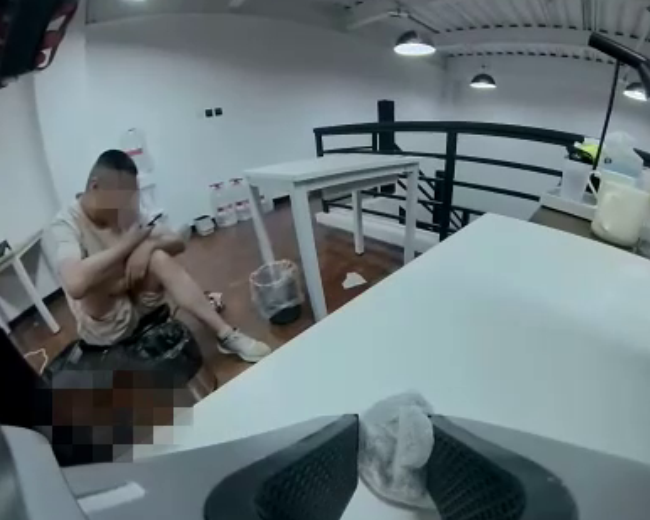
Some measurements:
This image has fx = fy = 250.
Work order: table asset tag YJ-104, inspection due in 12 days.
Estimate the distance between the camera and pixel (207, 122).
about 308 cm
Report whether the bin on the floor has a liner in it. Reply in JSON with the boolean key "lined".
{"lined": true}
I need to know which of pixel (186, 153) and pixel (303, 130) is farther from the camera.
pixel (303, 130)
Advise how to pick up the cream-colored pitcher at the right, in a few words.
Grip its handle and keep it upright.
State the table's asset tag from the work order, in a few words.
YJ-104
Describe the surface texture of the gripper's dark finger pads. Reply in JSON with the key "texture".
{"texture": "bumpy grid-like pattern"}
Need depth of the spot near (398, 450) from the camera.
about 9 cm
Next: pixel (541, 101) or pixel (162, 379), which is closer to the camera?
pixel (162, 379)
